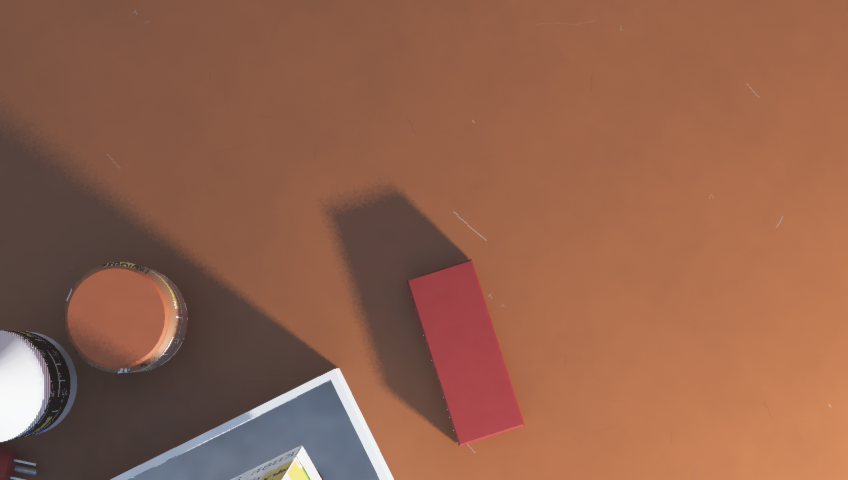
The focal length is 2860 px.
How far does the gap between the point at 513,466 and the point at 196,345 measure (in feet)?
0.812

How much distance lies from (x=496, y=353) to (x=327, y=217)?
0.161m

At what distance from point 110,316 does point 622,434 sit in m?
0.393

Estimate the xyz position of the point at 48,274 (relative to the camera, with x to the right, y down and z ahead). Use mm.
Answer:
(-274, 25, 2090)

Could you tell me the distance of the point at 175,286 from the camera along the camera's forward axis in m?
2.073

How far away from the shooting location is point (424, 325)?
81.01 inches

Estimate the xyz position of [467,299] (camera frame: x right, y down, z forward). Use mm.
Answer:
(31, 43, 2058)

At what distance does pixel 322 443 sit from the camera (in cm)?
208.2

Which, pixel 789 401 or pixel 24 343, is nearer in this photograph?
pixel 24 343

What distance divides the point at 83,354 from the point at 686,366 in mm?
445

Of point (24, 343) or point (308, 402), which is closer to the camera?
point (24, 343)

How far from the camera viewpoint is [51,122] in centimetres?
209.4

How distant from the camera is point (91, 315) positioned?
1952mm

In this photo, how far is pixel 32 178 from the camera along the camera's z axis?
2.093 m

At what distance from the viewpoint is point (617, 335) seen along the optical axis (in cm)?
208.9

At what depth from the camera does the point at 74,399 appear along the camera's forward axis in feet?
6.844

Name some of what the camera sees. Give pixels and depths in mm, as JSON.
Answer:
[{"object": "jar", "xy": [125, 318], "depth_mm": 1952}]
